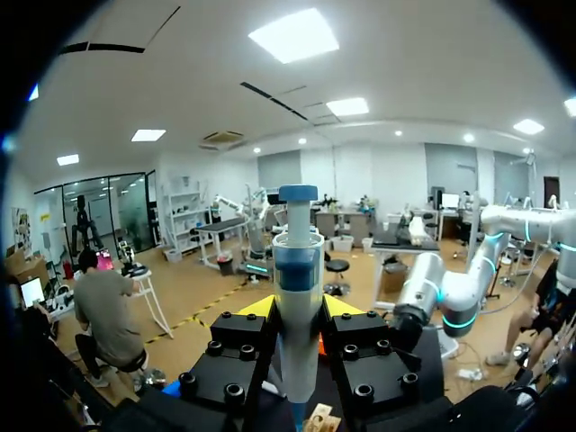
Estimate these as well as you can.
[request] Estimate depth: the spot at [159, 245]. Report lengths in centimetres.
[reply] 461.8 cm
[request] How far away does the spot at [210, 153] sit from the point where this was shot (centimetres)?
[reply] 467.2 cm
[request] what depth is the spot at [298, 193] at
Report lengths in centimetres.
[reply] 8.0 cm
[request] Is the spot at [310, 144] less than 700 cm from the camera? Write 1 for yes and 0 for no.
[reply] 1
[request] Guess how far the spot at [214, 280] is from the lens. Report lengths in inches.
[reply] 108.5 in
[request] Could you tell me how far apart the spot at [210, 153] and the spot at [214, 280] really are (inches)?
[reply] 143.4 in
